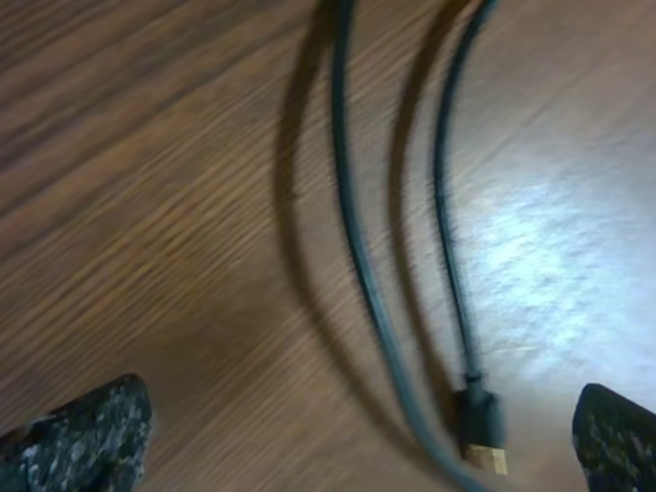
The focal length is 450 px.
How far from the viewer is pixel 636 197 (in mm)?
175

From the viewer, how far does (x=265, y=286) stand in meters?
0.140

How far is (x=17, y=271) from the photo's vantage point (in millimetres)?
125

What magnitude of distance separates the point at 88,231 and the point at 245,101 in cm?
5.7

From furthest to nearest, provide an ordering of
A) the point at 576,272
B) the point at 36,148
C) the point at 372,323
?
1. the point at 576,272
2. the point at 372,323
3. the point at 36,148

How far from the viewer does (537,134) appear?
0.161 metres

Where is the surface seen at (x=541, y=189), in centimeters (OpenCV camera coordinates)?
(8.2, -2.2, 16.3)

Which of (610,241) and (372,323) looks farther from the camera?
(610,241)

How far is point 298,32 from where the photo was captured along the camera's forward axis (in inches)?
5.46

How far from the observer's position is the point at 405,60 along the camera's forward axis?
147 mm

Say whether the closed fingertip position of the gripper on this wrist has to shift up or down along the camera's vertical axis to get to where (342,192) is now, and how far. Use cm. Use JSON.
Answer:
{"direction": "up", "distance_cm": 5.1}

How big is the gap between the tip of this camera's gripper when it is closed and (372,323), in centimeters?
5.2

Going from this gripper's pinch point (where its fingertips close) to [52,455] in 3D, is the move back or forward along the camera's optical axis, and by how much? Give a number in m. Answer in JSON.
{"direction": "back", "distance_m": 0.025}

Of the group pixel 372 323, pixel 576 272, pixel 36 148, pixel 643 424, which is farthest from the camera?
pixel 576 272

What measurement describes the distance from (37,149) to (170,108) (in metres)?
0.035

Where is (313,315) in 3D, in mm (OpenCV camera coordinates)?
(-4, 22, 144)

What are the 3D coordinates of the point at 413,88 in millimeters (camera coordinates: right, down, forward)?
(29, -54, 149)

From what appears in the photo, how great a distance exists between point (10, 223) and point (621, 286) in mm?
214

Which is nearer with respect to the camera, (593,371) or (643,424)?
(643,424)

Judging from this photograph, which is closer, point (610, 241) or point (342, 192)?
point (342, 192)

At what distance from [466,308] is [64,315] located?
12.5 cm

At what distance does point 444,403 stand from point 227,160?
0.112m

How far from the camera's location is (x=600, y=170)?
0.169 m

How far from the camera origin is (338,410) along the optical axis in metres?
0.147

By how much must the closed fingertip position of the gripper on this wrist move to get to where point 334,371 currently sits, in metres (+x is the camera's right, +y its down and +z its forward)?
(-0.006, 0.007, 0.052)

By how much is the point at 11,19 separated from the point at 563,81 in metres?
0.177

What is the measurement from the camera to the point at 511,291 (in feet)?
0.531
